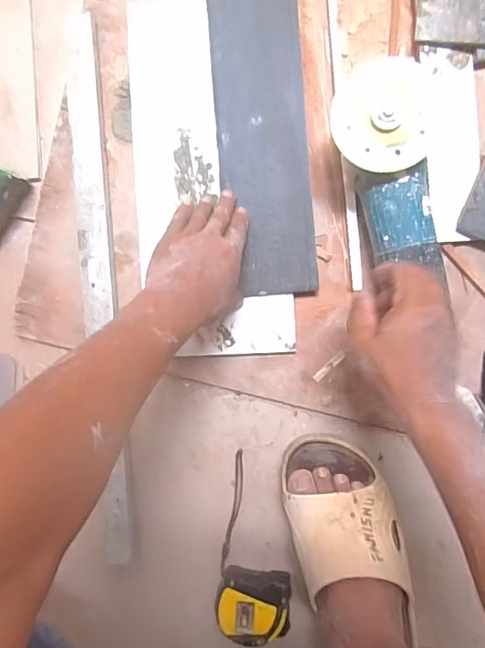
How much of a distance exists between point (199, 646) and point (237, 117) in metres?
0.595

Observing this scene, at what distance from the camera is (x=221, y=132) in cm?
50.6

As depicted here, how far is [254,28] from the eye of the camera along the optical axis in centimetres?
50.5

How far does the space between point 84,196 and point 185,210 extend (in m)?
0.124

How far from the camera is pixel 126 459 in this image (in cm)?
52.8

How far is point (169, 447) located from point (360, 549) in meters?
0.224

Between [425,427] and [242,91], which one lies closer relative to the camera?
[425,427]

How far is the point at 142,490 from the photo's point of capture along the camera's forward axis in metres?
0.538

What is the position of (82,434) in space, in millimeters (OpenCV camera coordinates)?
(-90, 62, 264)

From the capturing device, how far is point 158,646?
0.543m

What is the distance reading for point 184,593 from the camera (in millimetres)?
547

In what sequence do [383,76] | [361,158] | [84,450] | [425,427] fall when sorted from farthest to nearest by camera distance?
[383,76] > [361,158] > [425,427] > [84,450]

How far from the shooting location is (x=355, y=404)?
514 mm

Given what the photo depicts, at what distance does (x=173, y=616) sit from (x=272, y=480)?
19.6 centimetres

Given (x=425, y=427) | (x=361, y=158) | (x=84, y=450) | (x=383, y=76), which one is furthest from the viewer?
(x=383, y=76)

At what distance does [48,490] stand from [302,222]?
1.205 ft

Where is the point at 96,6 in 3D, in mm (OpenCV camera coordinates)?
(-168, -363, 532)

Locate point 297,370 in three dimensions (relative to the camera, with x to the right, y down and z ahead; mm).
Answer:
(60, 51, 522)

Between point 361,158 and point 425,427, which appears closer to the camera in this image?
point 425,427

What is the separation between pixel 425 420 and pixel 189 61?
43.6cm

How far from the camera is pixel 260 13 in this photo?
0.505m

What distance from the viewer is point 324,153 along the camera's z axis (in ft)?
1.695

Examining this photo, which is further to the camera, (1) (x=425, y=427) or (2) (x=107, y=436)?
(1) (x=425, y=427)
